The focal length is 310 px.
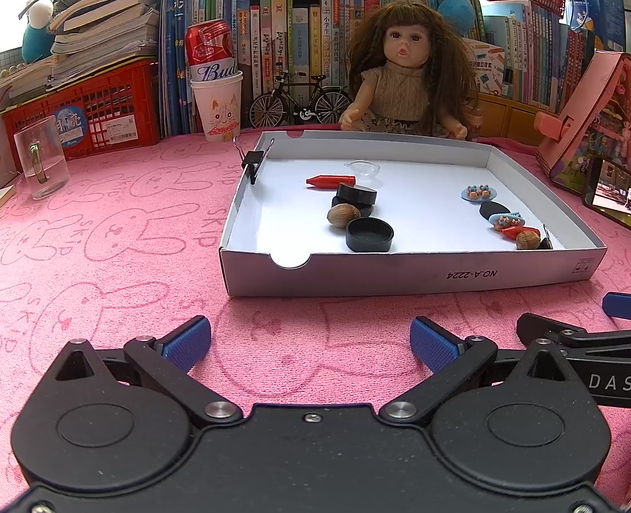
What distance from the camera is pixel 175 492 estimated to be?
0.04 m

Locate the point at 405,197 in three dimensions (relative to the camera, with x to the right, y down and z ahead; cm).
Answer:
(8.6, -5.6, 28.2)

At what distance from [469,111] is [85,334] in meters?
0.55

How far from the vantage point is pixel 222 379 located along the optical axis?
0.14m

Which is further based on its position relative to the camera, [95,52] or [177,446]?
[95,52]

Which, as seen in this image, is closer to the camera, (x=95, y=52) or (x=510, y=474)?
(x=510, y=474)

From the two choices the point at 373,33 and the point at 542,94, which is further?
the point at 542,94

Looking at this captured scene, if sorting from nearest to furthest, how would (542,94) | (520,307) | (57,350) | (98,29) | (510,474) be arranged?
(510,474)
(57,350)
(520,307)
(98,29)
(542,94)

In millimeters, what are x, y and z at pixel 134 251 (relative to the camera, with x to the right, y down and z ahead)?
(-141, -3, 211)

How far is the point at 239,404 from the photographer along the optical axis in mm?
128

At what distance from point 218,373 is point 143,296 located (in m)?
0.08

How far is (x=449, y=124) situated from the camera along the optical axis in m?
0.37

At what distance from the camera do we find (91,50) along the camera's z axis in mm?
306

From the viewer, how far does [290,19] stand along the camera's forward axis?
391mm

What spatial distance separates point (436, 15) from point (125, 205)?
44.3cm

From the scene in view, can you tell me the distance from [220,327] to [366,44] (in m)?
0.41

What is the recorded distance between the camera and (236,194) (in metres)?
0.20

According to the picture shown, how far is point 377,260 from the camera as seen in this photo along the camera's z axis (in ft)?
0.53

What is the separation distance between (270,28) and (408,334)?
1.615 feet

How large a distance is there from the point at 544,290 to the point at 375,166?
225 millimetres

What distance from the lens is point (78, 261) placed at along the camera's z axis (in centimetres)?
19.9

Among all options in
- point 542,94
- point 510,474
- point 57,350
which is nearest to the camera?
point 510,474

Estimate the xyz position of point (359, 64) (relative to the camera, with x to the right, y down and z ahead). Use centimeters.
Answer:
(6.5, -28.1, 38.6)
